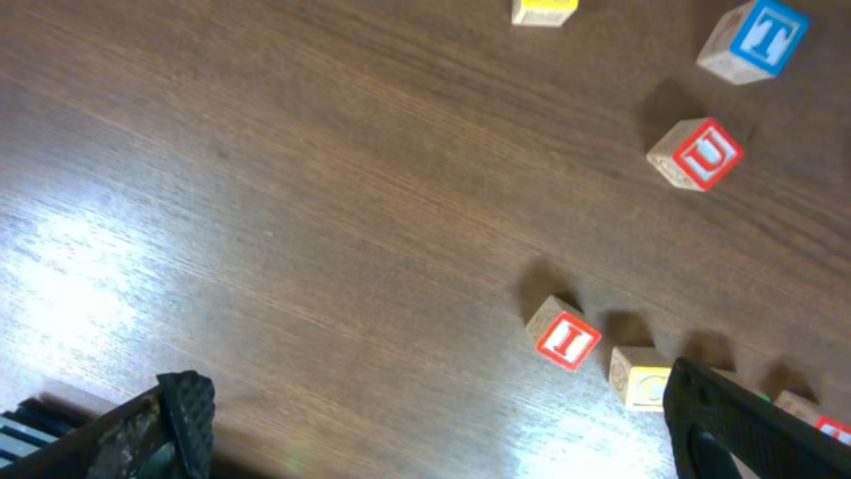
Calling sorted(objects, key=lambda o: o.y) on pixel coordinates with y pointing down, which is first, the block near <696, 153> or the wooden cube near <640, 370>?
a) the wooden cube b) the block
b) the block
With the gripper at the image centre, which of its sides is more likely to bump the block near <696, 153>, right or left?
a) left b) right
b) right
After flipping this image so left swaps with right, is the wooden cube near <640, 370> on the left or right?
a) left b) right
a) left
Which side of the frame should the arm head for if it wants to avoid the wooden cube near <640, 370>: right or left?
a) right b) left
b) left
